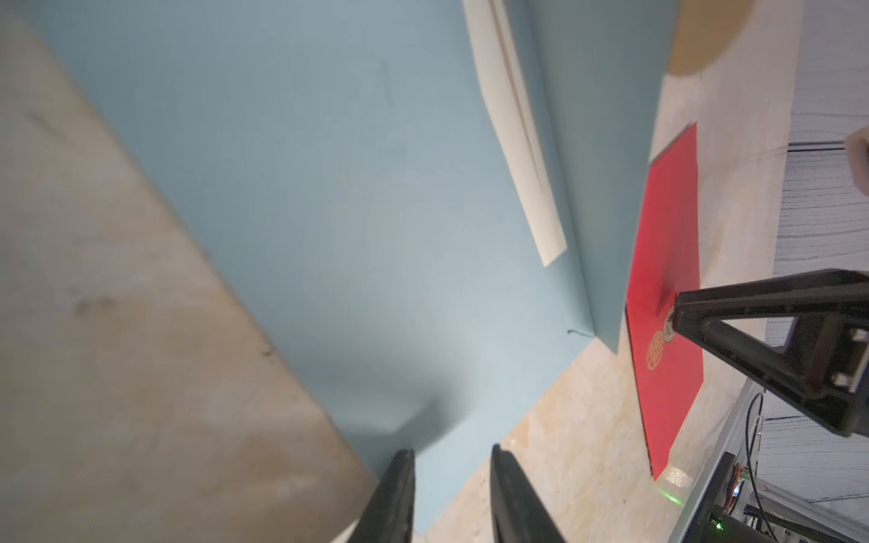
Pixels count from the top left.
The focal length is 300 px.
Query: False or true: from the camera, it is false that the white card at (513, 117) is right of the light blue envelope?
A) false
B) true
Result: A
Query: Slicing the image top to bottom at a point between the white card at (513, 117) and the light blue envelope, would the white card at (513, 117) be in the right or left half?
A) right
B) left
Result: A
Query: In a NumPy image array indexed as img[row, col] with row 0 at the top, is the row index of the light blue envelope smaller than that of the white card at (513, 117)?
A) yes
B) no
Result: B
